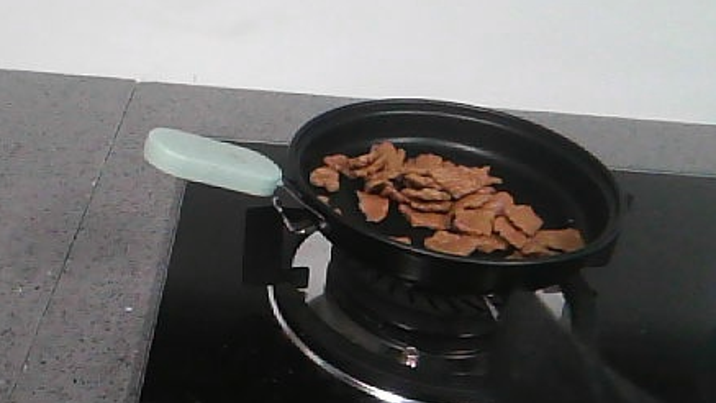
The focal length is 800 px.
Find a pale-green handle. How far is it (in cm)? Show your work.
Location: (190, 156)
Opposite edges: (145, 145), (280, 179)
Apparent size = √((280 − 145)² + (179 − 145)²) = 139 px
Physical size ≈ 6.3 cm
Depth = focal length × physical size / apparent size = 800 × 6.3 / 139 = 36.3 cm
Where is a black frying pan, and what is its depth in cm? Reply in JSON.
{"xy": [551, 176], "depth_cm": 44.8}
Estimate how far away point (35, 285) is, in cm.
45.2
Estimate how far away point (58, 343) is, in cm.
41.4
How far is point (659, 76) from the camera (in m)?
0.664
